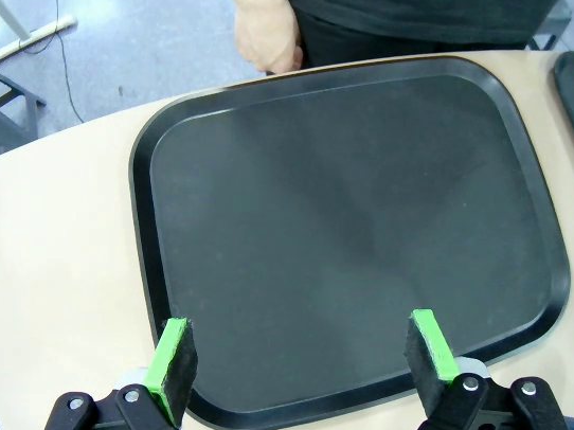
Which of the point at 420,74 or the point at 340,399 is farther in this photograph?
the point at 420,74

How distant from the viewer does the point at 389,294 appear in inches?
10.92

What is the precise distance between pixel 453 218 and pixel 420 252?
4.1 cm

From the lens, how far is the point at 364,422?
0.259 m

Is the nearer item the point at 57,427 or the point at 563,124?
the point at 57,427

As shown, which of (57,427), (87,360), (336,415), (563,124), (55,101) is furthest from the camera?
(55,101)

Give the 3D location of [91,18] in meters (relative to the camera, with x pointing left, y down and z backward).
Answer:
(0.857, -0.853, -1.365)

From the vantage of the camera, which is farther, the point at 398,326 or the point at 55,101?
the point at 55,101

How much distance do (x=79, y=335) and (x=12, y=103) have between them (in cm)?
150.7

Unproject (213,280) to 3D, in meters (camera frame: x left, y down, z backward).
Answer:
(0.055, 0.048, -0.279)

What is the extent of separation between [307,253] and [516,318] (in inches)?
7.29

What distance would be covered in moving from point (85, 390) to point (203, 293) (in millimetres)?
134

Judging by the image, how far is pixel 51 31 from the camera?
51.98 inches

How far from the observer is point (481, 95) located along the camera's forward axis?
318mm

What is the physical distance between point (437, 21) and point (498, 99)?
4.23 inches

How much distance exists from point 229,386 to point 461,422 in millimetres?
216

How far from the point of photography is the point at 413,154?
0.304 metres

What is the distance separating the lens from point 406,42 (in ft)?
1.270

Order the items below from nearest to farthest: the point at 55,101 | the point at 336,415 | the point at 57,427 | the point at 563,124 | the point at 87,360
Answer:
the point at 57,427 → the point at 336,415 → the point at 87,360 → the point at 563,124 → the point at 55,101

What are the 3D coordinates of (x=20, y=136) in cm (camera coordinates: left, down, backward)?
(94.5, -28.0, -110.8)

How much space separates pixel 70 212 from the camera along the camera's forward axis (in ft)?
0.963

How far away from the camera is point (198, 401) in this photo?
25.4 cm

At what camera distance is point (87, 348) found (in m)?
0.268
